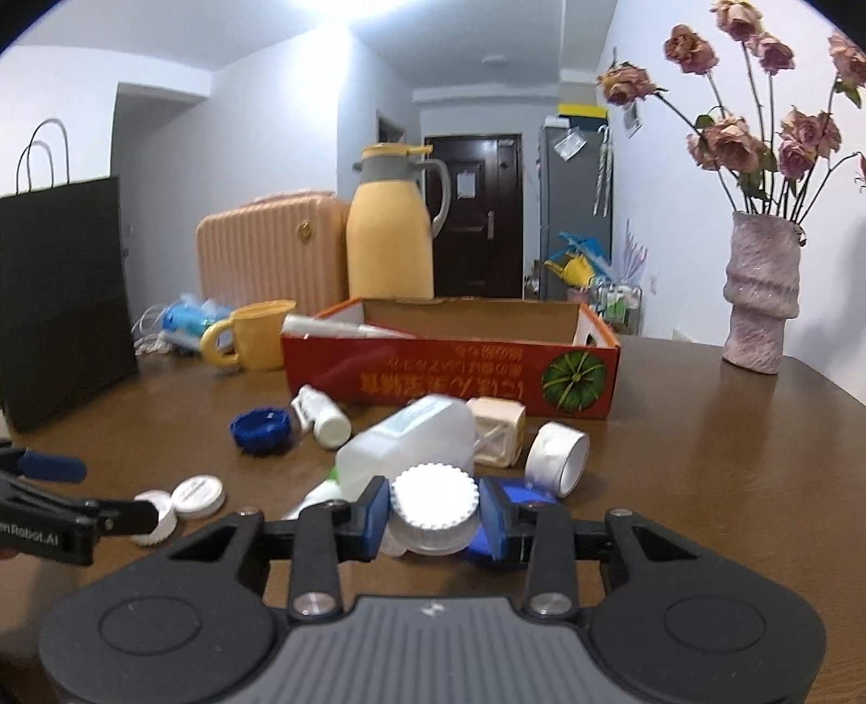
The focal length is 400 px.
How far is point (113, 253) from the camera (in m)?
0.45
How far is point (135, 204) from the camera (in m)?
3.02
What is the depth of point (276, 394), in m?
0.43
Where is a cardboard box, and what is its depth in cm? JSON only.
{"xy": [551, 358], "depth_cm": 33.9}
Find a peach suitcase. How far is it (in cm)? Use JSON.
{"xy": [281, 245], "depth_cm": 60.4}
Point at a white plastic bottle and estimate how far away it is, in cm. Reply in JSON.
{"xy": [434, 431], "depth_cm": 21.9}
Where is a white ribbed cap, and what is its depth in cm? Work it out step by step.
Location: (434, 500)
Endpoints: (393, 509), (477, 509)
Size in pixels = 477 − 393 = 84 px
Physical size ≈ 2.8 cm
Distance = focal length × physical size ÷ size in pixels = 400 × 2.8 ÷ 84 = 13.3 cm
